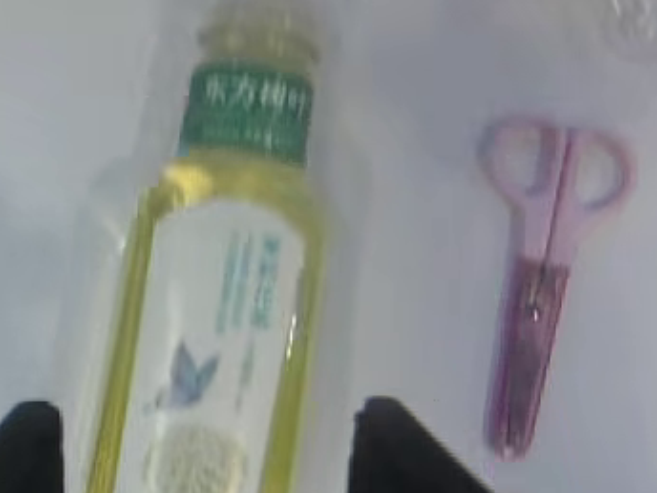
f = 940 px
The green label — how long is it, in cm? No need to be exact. It comes to about 4 cm.
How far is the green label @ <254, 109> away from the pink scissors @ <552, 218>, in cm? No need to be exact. About 12 cm, straight-line.
